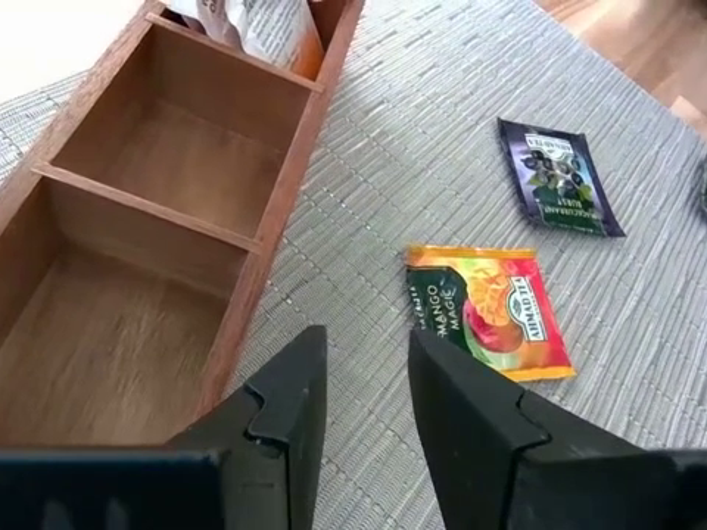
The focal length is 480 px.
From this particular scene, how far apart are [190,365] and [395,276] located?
0.311 feet

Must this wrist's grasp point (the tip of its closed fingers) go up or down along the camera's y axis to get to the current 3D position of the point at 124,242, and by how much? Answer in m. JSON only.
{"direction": "up", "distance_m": 0.028}

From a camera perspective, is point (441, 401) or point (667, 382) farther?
point (667, 382)

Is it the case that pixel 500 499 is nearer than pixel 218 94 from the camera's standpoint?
Yes

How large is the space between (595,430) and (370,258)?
15.2 cm

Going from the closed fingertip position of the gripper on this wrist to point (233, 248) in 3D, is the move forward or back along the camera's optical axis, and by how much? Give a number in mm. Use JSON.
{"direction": "forward", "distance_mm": 37}

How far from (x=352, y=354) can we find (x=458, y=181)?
0.377 feet

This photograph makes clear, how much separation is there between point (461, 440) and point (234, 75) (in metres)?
0.164

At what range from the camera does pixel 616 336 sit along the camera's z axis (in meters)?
0.240

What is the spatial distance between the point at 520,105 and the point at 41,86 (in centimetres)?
26.0

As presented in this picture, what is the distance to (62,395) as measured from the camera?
0.147 metres

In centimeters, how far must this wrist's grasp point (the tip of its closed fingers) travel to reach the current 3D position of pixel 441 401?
2.6

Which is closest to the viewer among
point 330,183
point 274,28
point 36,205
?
point 36,205

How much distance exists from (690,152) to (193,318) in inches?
13.95

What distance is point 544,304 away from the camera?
229 mm

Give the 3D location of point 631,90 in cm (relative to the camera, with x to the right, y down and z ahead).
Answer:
(20.2, -12.7, 35.5)

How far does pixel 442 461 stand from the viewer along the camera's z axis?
86mm

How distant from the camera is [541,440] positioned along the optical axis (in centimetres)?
6.1

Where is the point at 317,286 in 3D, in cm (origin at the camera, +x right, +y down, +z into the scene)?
(-1.5, 0.9, 19.8)

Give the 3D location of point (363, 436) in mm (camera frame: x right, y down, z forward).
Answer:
(3, 64, 177)

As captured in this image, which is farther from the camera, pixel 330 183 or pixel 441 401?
pixel 330 183

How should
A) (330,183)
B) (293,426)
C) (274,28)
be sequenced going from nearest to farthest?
(293,426), (274,28), (330,183)

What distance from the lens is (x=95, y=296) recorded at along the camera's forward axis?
164mm

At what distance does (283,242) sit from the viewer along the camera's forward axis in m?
0.202

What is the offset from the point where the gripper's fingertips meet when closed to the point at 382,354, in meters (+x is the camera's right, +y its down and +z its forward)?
(0.006, 0.016, 0.085)

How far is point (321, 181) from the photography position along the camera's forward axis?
0.734ft

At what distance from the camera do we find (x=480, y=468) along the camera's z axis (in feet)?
0.232
